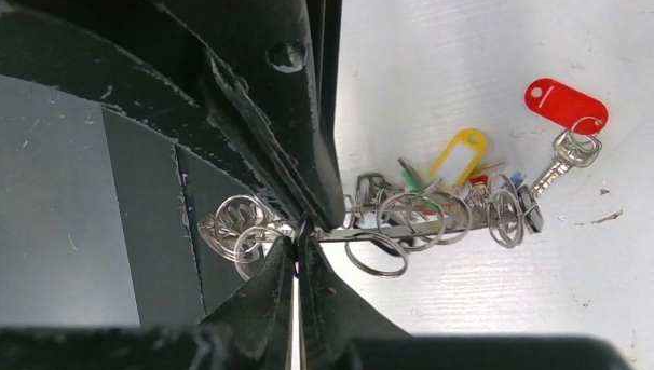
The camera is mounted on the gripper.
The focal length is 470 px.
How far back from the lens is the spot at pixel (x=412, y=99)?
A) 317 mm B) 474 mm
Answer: A)
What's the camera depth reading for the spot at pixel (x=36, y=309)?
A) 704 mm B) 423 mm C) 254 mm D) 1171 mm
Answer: B)
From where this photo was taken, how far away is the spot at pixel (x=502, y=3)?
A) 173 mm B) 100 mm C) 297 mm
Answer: C)
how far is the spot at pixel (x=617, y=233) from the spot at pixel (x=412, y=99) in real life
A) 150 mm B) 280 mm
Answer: A)
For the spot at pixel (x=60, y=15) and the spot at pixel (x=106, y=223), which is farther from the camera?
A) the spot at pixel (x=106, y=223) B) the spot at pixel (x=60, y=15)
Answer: A)
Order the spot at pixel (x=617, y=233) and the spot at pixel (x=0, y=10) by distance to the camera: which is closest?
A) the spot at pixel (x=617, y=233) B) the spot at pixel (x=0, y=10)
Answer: B)
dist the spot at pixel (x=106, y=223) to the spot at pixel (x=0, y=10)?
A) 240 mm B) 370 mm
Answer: B)
